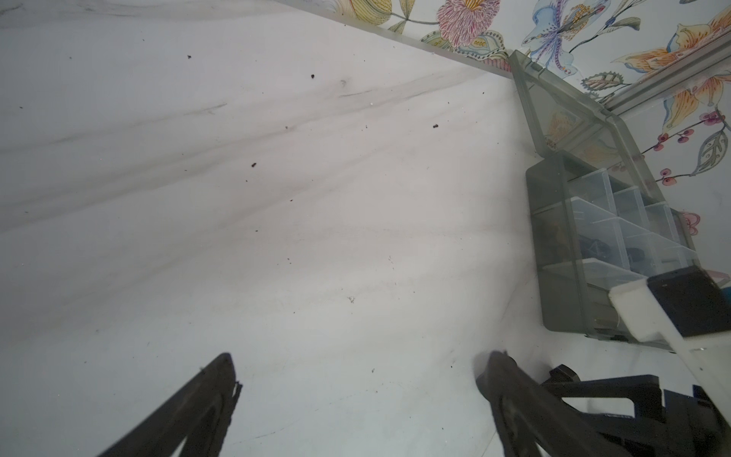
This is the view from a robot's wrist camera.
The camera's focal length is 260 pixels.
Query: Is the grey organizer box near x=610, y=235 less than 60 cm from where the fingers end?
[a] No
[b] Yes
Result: b
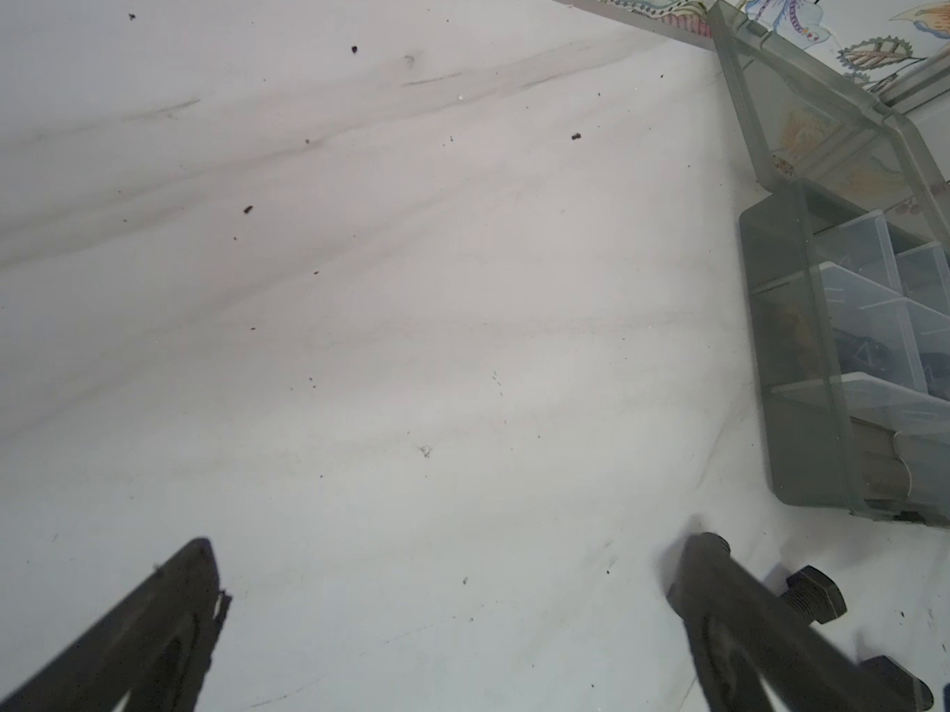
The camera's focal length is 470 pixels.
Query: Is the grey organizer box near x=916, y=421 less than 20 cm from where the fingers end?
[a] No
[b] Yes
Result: a
